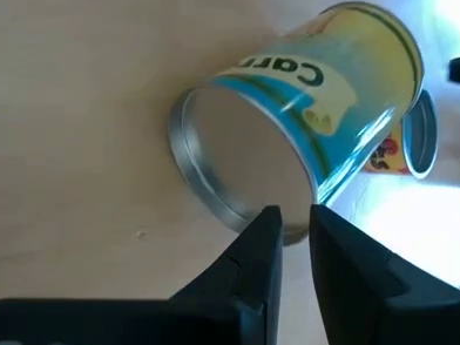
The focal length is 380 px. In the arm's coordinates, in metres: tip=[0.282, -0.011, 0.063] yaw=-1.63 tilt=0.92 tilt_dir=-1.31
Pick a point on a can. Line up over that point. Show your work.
Can: at (279, 128)
Where the gripper would land: (149, 193)
Error right in the picture: about 0.002 m
Error up in the picture: about 0.026 m
Picture right, in the arm's axes = (cos(yaw), sin(yaw)) = (cos(-1.63), sin(-1.63)) = (-0.059, -0.998)
Picture up, in the arm's axes = (-sin(yaw), cos(yaw)) = (0.998, -0.059)
Move = error right * picture right + error up * picture up = 0.002 * (-0.059, -0.998) + 0.026 * (0.998, -0.059) = (0.026, -0.004) m
Goal = tip + move = (0.282, -0.011) + (0.026, -0.004) = (0.308, -0.015) m
Length of the move = sqrt(0.026^2 + (-0.004)^2) = 0.026 m
Lined up before the move (within 0.02 m)? 0.026 >= 0.02, so no
